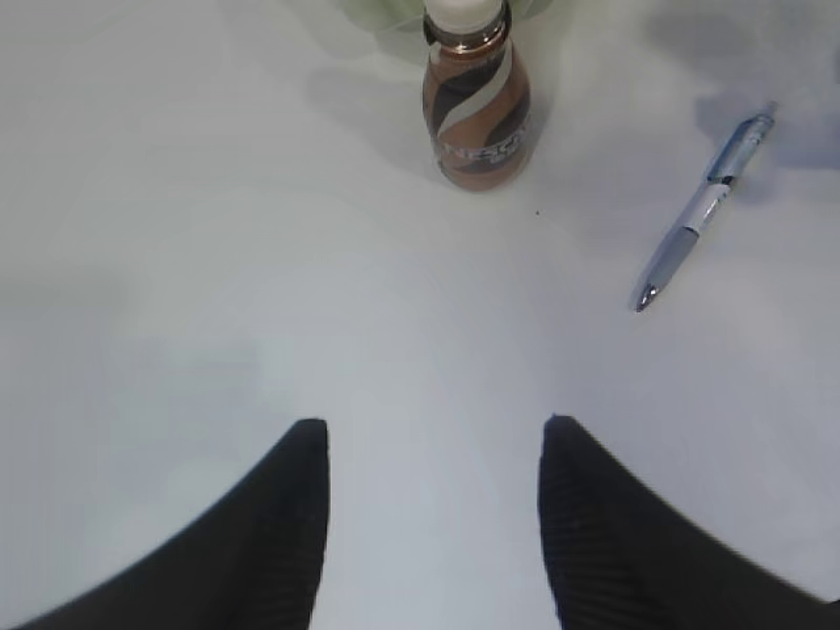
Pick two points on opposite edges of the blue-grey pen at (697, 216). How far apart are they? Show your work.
Actual size ≈ 15.1 cm
Endpoints: (637, 310), (771, 102)
Size in the image = √((771 − 637)² + (310 − 102)²) = 247 px
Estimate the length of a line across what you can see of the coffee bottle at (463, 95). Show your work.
Actual size ≈ 5.4 cm
Endpoints: (423, 95), (529, 95)
Size in the image = 529 − 423 = 106 px
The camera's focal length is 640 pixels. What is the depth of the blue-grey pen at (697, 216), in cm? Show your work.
Distance = focal length × actual size ÷ size in the image = 640 × 15.1 ÷ 247 = 39.1 cm
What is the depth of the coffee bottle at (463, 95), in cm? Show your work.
Distance = focal length × actual size ÷ size in the image = 640 × 5.4 ÷ 106 = 32.6 cm
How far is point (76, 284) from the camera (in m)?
0.429
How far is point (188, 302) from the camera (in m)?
0.415
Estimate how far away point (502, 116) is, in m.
0.320
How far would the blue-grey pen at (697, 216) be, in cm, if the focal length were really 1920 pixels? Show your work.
Distance = focal length × actual size ÷ size in the image = 1920 × 15.1 ÷ 247 = 117.4 cm
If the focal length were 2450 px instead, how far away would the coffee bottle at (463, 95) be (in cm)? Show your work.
Distance = focal length × actual size ÷ size in the image = 2450 × 5.4 ÷ 106 = 124.8 cm
